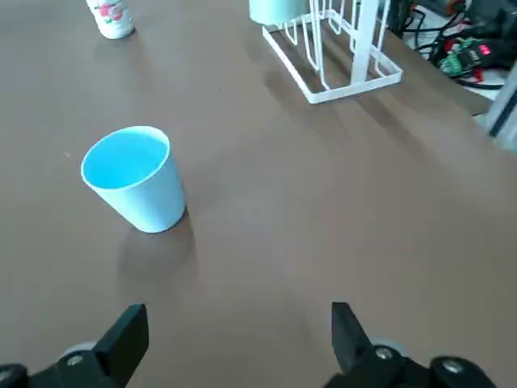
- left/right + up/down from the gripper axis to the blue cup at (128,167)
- left by 12.2 cm and up by 6.4 cm
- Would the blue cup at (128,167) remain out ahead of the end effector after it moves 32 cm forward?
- nope
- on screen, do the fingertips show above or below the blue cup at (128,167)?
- below
